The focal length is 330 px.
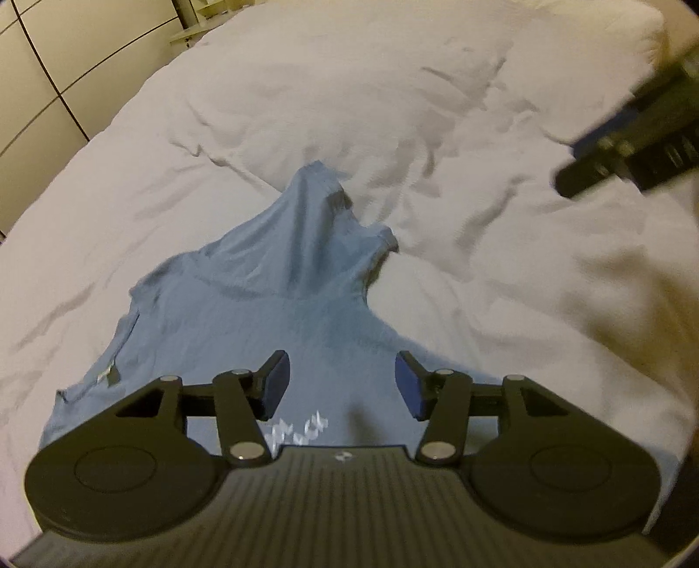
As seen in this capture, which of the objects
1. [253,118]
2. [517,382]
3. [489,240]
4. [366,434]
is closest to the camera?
[517,382]

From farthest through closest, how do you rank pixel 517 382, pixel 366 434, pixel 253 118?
1. pixel 253 118
2. pixel 366 434
3. pixel 517 382

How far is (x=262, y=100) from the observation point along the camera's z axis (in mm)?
397

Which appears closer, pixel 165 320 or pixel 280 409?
pixel 280 409

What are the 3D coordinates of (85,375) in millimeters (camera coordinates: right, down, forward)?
(-303, 103, 283)

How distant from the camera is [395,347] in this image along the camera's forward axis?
0.751ft

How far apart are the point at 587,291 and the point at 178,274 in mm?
387

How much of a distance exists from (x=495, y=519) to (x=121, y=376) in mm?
355

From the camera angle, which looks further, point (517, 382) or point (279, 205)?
point (279, 205)

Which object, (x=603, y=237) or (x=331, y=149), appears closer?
(x=603, y=237)

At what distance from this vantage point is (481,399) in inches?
3.38

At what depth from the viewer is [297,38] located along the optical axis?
0.454m

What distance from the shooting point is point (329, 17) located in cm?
49.6

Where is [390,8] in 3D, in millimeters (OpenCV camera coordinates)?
(99, -591, 501)

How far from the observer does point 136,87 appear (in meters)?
1.252

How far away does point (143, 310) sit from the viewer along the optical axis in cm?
30.7

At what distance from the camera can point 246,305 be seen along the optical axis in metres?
0.286

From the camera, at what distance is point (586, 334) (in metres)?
0.194

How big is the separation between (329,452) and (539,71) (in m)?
0.561

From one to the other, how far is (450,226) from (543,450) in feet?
0.809

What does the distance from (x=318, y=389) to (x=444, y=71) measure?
455 millimetres

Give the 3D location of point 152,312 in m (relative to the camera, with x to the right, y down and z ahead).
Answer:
(-0.203, 0.027, 0.303)

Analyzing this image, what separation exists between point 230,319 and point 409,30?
1.841ft
